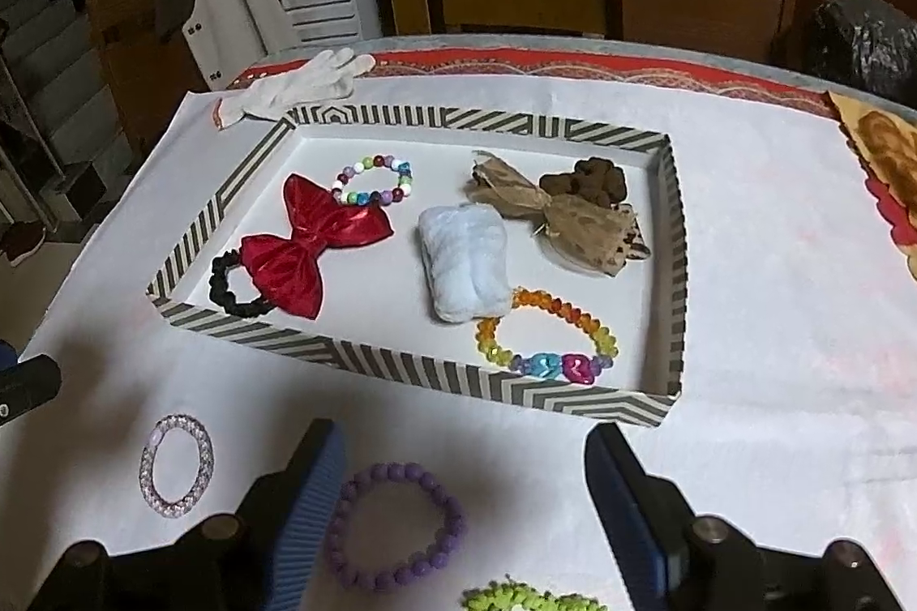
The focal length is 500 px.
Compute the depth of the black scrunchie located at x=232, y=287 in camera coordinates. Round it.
around 33 centimeters
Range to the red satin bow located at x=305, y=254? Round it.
around 32 centimeters
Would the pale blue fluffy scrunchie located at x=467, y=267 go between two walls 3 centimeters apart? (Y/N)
N
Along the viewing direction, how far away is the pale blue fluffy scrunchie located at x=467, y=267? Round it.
around 27 centimeters
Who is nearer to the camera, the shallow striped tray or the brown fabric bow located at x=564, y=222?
the shallow striped tray
